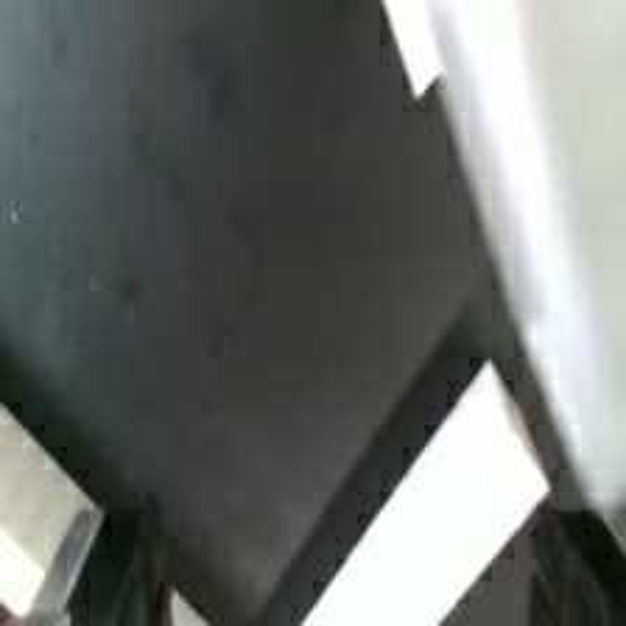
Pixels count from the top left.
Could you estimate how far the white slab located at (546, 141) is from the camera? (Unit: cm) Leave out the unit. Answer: 16
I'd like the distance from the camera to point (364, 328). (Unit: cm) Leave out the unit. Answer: 18
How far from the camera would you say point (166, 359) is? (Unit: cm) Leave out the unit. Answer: 19
